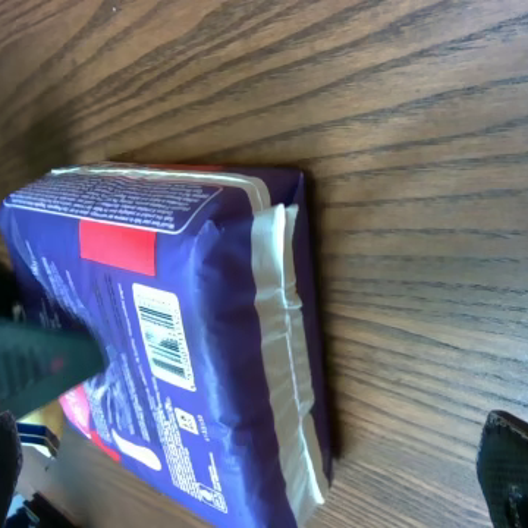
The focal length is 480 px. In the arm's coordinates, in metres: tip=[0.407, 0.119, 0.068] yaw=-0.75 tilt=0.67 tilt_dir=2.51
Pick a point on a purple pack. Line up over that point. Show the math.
Purple pack: pixel (160, 255)
Where the gripper would land: (400, 282)
Gap right in the picture ≈ -0.051 m
Gap up in the picture ≈ 0.012 m
Picture right, in the arm's axes = (cos(yaw), sin(yaw)) = (cos(-0.75), sin(-0.75)) = (0.732, -0.682)
Picture up, in the arm's axes = (-sin(yaw), cos(yaw)) = (0.682, 0.732)
Move = gap right · picture right + gap up · picture up = -0.051 · (0.732, -0.682) + 0.012 · (0.682, 0.732) = (-0.029, 0.044) m
Goal = tip + move = (0.407, 0.119) + (-0.029, 0.044) = (0.378, 0.163) m
Length of the move = √((-0.029)² + 0.044²) = 0.053 m
Already lined up (within 0.02 m)? 0.053 ≥ 0.02, so no
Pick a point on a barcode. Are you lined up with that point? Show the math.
Barcode: pixel (154, 301)
Where the gripper would land: (400, 282)
Gap right in the picture ≈ -0.054 m
Gap up in the picture ≈ -0.004 m
Picture right, in the arm's axes = (cos(yaw), sin(yaw)) = (cos(-0.75), sin(-0.75)) = (0.732, -0.682)
Picture up, in the arm's axes = (-sin(yaw), cos(yaw)) = (0.682, 0.732)
Move = gap right · picture right + gap up · picture up = -0.054 · (0.732, -0.682) + (-0.004) · (0.682, 0.732) = (-0.042, 0.034) m
Goal = tip + move = (0.407, 0.119) + (-0.042, 0.034) = (0.365, 0.153) m
Length of the move = √((-0.042)² + 0.034²) = 0.054 m
Lined up (within 0.02 m)? 0.054 ≥ 0.02, so no
